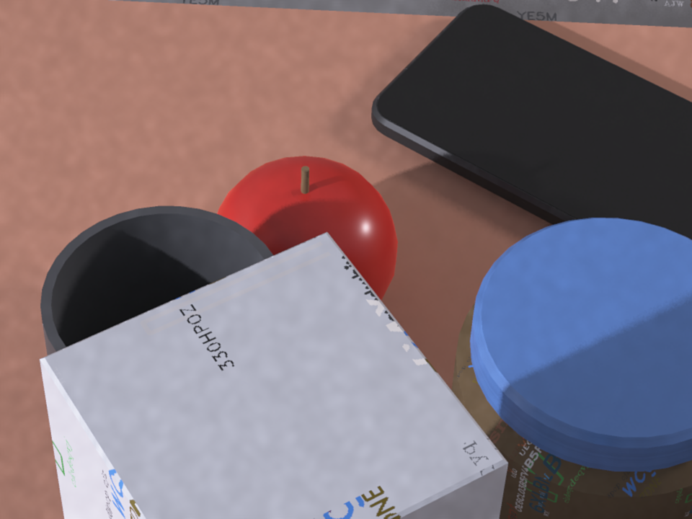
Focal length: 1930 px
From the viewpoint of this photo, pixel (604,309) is 53 centimetres away.
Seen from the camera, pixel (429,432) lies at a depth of 38 centimetres.
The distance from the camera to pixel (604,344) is 52 centimetres.
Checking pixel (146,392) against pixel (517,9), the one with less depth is pixel (146,392).
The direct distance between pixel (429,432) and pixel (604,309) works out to 15 centimetres.
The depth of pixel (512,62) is 71 centimetres.
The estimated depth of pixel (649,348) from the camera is 52 centimetres.
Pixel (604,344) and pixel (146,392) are 17 centimetres apart.
